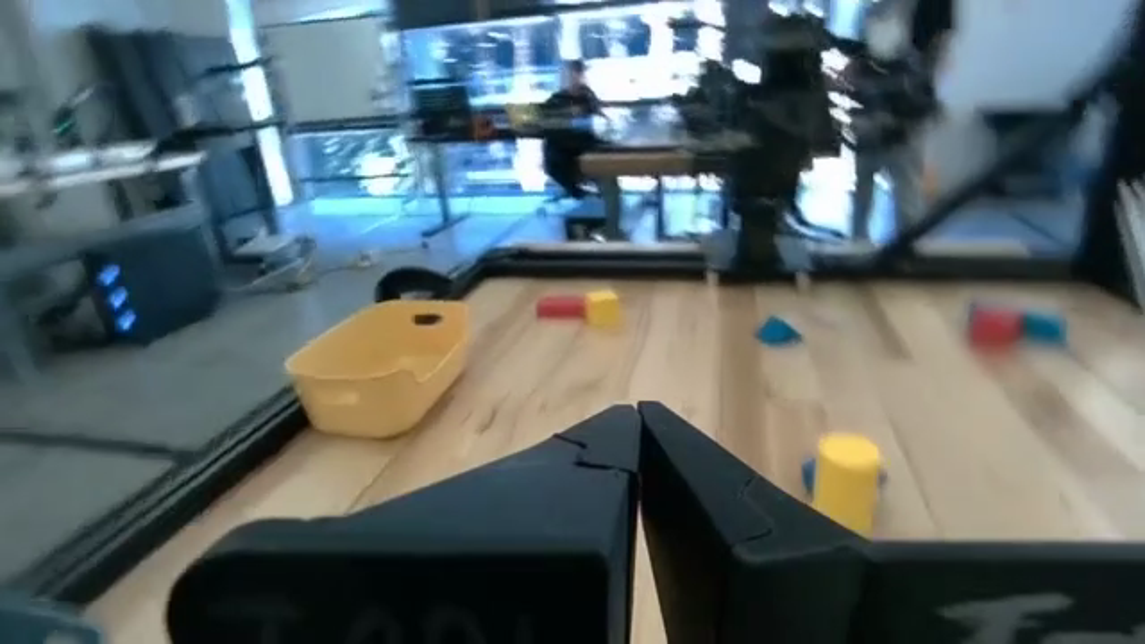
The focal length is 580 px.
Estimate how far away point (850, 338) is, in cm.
55.8
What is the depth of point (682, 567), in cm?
7.2
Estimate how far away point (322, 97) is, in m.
4.422
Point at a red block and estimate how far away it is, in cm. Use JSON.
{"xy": [995, 324], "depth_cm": 52.4}
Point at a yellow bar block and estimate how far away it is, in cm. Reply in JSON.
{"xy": [848, 462], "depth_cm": 28.9}
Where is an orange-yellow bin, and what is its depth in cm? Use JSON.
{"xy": [367, 390], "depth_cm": 42.1}
